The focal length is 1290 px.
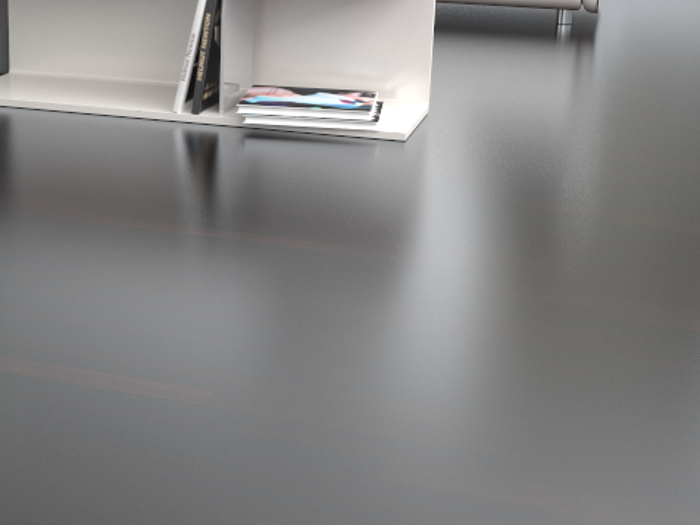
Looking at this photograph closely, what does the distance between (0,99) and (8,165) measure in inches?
20.1

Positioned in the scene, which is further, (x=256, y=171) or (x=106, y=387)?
(x=256, y=171)

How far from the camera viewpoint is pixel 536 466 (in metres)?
1.21

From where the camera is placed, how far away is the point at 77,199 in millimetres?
1986

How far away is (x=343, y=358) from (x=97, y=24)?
5.37ft

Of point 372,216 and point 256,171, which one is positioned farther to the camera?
point 256,171

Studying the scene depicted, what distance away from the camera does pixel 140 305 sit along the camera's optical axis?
61.2 inches

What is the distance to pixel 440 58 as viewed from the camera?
3.47 metres

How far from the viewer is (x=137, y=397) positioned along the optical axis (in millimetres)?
1302

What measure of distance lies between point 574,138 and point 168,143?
31.4 inches

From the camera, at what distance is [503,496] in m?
1.15

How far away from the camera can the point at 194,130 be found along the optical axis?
98.2 inches

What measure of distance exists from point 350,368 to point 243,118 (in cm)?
122

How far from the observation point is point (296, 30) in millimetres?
2744

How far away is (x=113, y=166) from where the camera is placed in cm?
219

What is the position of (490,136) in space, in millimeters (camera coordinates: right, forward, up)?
(274, 2557, 249)

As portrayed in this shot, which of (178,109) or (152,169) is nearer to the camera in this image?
(152,169)

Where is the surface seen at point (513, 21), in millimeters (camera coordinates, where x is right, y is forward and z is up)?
(539, 4272, 795)

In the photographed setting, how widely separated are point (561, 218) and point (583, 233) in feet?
0.25

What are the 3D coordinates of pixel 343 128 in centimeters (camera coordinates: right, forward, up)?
(-1, 248, 26)

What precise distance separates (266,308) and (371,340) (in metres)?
0.15

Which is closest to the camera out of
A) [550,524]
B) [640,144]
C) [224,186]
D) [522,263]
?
[550,524]

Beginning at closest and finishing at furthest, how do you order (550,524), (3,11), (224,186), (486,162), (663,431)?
(550,524) → (663,431) → (224,186) → (486,162) → (3,11)
